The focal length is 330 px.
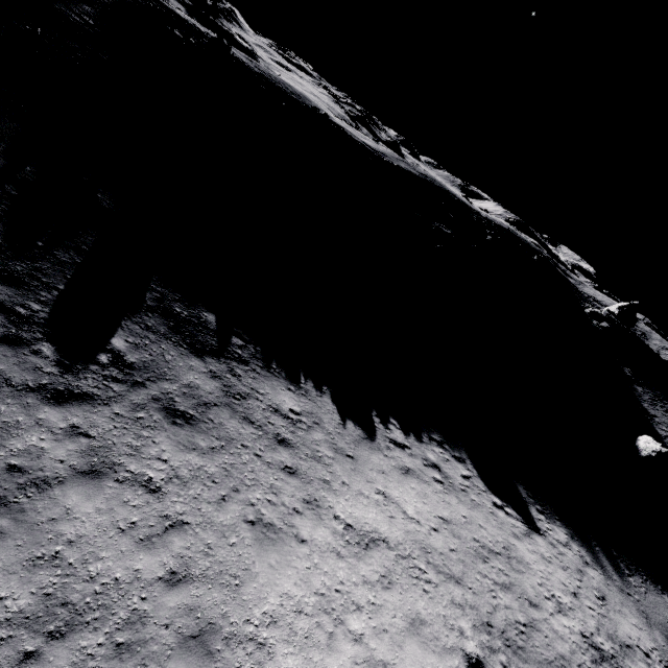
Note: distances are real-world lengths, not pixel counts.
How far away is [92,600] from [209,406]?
5121 millimetres

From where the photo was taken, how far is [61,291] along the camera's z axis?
398 inches

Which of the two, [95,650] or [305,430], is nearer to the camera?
[95,650]

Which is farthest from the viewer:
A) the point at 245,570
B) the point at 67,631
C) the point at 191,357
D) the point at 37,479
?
the point at 191,357

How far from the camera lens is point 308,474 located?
1090 cm

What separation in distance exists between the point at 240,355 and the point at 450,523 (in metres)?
10.3

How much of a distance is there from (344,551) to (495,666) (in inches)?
211

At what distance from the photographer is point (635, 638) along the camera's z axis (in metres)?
14.3

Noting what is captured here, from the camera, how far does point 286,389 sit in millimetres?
12977

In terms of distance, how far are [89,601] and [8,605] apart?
1.17m

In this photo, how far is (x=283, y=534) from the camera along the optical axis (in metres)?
9.08

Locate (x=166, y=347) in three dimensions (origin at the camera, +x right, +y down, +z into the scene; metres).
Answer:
(-5.57, 0.43, 11.11)

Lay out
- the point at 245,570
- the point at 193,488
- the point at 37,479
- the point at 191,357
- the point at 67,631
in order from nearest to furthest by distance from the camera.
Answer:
the point at 67,631, the point at 37,479, the point at 245,570, the point at 193,488, the point at 191,357

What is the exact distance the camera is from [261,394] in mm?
12102

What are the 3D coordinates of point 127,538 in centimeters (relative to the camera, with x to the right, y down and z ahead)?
(-443, 438, 718)

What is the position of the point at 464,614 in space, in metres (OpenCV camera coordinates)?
(4.02, 8.60, 10.25)

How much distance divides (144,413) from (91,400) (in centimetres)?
130

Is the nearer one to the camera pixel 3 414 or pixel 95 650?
pixel 95 650

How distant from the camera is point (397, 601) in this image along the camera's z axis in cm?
938

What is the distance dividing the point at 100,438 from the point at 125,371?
7.17 feet

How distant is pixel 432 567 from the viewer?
10852 mm

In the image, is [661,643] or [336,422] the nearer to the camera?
[336,422]

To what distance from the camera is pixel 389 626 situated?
8766mm
